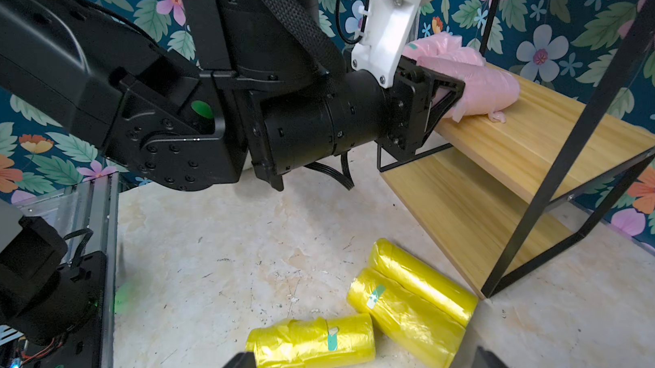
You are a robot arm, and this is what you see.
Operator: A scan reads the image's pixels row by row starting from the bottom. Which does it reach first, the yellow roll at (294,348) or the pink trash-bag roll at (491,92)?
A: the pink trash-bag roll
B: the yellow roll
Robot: B
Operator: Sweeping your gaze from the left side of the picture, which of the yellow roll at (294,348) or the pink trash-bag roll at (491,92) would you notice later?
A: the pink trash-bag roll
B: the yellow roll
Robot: A
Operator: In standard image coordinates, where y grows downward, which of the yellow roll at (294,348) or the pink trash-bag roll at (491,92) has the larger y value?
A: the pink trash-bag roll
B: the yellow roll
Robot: B
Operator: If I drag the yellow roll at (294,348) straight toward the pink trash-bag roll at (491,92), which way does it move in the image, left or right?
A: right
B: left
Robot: A
